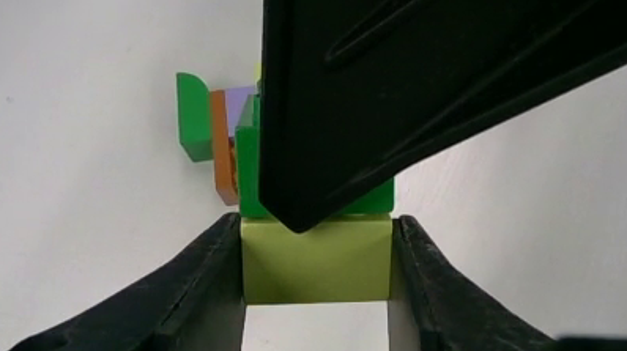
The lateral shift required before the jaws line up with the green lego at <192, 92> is 81 millimeters to the left.
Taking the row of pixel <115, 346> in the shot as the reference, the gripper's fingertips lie above it.
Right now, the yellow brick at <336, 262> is 24 millimeters from the gripper tips.
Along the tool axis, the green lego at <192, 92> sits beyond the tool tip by 184 millimeters.
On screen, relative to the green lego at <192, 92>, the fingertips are lower.
